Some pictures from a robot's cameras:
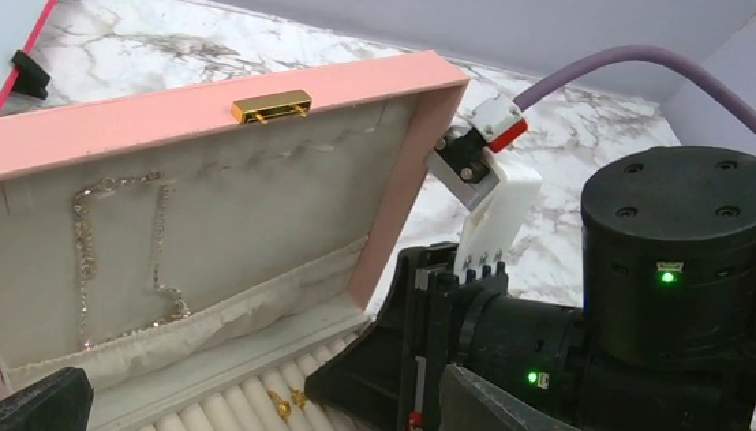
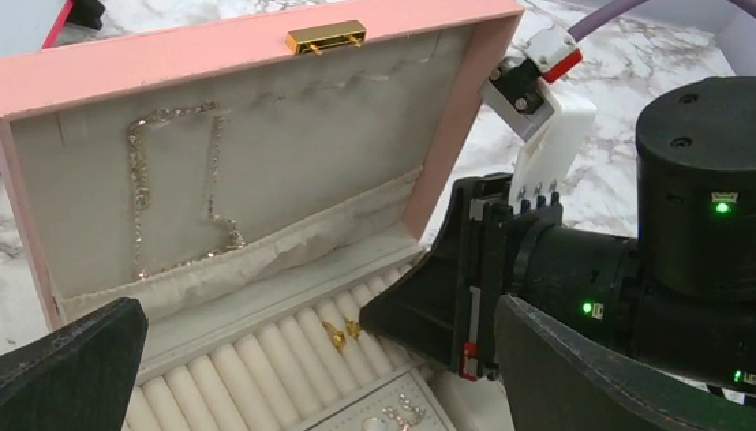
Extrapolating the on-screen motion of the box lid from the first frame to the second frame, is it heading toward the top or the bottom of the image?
the top

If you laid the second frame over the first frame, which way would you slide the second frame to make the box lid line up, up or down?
down

